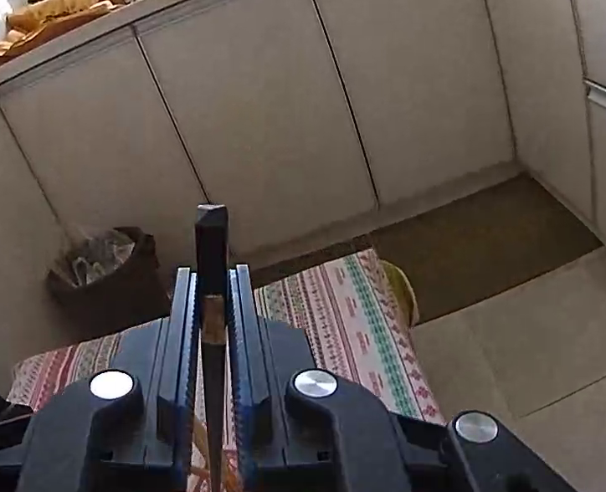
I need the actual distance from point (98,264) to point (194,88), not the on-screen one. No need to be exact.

~50cm

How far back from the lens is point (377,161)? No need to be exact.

That's 128cm.

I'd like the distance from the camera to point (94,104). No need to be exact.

It's roughly 112cm from the lens.

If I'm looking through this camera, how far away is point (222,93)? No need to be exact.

That's 114cm.

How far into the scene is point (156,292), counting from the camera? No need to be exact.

It's about 118cm away.

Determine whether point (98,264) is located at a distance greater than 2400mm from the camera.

nope

